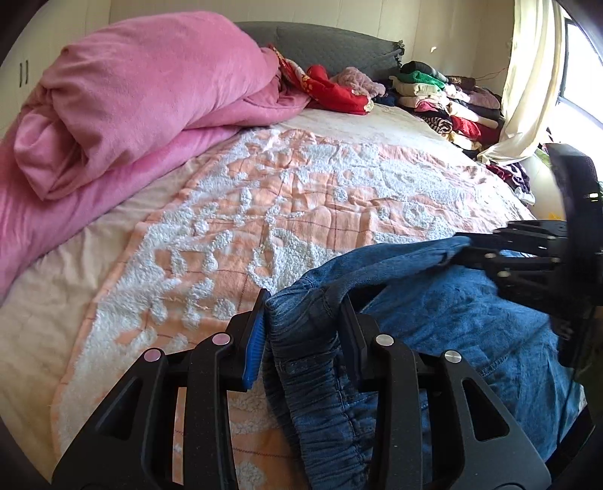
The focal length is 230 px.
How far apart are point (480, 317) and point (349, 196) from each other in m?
0.231

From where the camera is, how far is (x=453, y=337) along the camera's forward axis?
15.6cm

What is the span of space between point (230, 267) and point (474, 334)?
243mm

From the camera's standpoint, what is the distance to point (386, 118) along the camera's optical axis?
0.954 m

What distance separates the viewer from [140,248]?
206mm

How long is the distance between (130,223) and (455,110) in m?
1.910

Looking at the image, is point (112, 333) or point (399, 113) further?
point (399, 113)

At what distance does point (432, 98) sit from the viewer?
1223 mm

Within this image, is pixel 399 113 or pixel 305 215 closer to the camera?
pixel 305 215

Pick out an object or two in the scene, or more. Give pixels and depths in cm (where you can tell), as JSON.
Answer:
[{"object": "rolled pink duvet", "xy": [124, 102], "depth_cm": 15.0}, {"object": "cream curtain", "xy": [524, 75]}, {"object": "grey headboard", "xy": [332, 45], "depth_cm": 134.7}]

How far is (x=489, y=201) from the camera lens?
419mm

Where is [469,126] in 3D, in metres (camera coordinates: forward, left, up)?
(1.224, -1.253, 0.851)

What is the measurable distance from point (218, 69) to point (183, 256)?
0.844ft

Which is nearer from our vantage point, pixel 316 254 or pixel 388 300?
pixel 388 300

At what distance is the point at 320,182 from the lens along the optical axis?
12.97 inches

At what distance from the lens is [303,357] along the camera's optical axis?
0.361 ft

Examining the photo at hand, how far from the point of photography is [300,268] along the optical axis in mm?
217

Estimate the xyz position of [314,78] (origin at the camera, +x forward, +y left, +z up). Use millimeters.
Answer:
(808, -61, 684)
